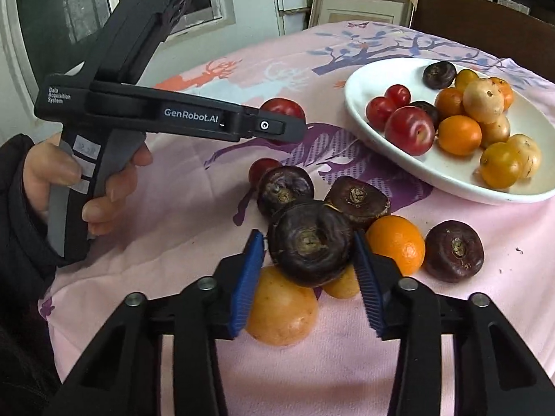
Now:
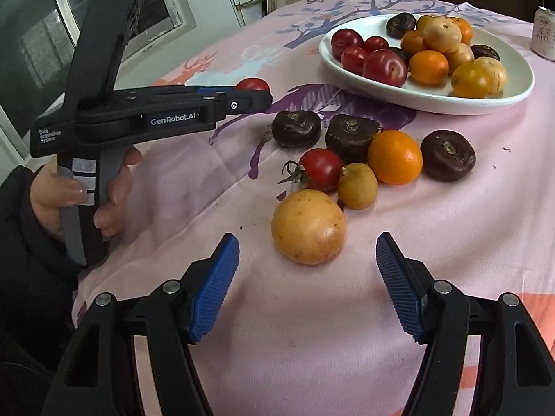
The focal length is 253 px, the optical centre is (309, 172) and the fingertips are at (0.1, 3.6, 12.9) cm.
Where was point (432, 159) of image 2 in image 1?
[435, 256]
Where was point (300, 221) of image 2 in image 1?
[266, 307]
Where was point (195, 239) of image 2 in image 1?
[164, 274]
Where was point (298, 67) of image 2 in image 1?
[319, 99]
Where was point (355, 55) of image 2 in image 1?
[381, 107]
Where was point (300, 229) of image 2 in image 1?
[264, 315]
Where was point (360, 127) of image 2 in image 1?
[365, 198]
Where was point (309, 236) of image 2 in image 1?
[272, 325]
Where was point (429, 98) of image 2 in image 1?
[450, 181]
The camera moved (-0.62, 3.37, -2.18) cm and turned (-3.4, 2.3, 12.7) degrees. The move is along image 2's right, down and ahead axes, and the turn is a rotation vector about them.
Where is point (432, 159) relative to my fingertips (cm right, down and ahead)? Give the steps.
In image 1: (435, 256)
Lens distortion: too large to triangulate
Estimated depth ~ 15.5 cm
Right of the camera ~ 8.3 cm
Down from the camera ~ -0.9 cm
From the fingertips = (right, down, depth) - fingertips = (8.3, -0.9, 15.5) - (0.1, 3.6, 12.9) = (8.2, -4.5, 2.6) cm
Between the fingers? no
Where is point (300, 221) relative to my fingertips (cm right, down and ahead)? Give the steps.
In image 1: (266, 307)
Lens distortion: too large to triangulate
Estimated depth ~ 12.7 cm
Right of the camera = (x - centre x) * depth / focal length = (300 - 309) * 12.7 / 253 = -0.5 cm
Down from the camera = (y - centre y) * depth / focal length = (221 - 172) * 12.7 / 253 = 2.5 cm
From the fingertips = (right, down, depth) - fingertips = (-0.5, 2.5, 12.7) - (0.1, 3.6, 12.9) = (-0.6, -1.1, -0.2) cm
Between the fingers? maybe
